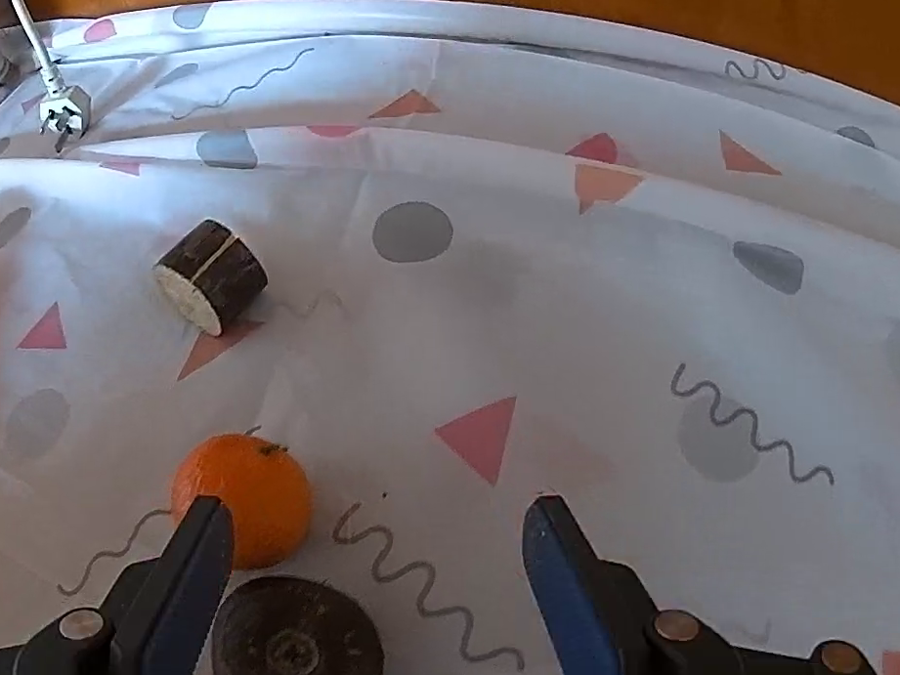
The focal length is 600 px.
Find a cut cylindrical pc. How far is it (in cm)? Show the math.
Pixel: (212, 277)
Edges: (179, 240), (244, 314)
Size in pixels = sqrt((244 - 179)^2 + (314 - 240)^2) = 98 px
True size: about 3.5 cm
Distance = focal length * true size / size in pixels = 600 * 3.5 / 98 = 21.4 cm
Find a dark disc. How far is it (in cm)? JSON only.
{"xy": [298, 653], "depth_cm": 13.2}
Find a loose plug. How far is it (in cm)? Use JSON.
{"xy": [65, 116], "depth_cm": 31.5}
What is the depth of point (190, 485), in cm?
15.1
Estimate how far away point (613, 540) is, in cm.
15.5
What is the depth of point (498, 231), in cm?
21.9
